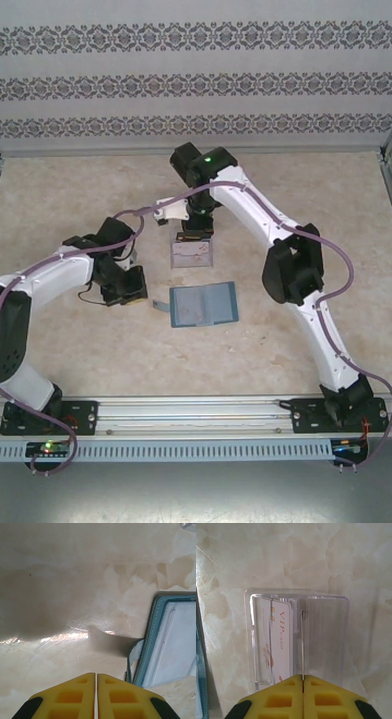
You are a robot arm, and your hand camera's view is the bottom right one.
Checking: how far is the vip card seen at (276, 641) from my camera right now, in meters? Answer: 0.133 meters
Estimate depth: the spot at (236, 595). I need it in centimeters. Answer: 16.1 centimeters
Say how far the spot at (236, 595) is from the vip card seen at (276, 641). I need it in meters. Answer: 0.066 meters
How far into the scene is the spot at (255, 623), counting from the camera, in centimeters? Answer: 16.7 centimeters
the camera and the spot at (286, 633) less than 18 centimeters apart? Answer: Yes
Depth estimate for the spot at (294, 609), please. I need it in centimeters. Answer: 11.0 centimeters
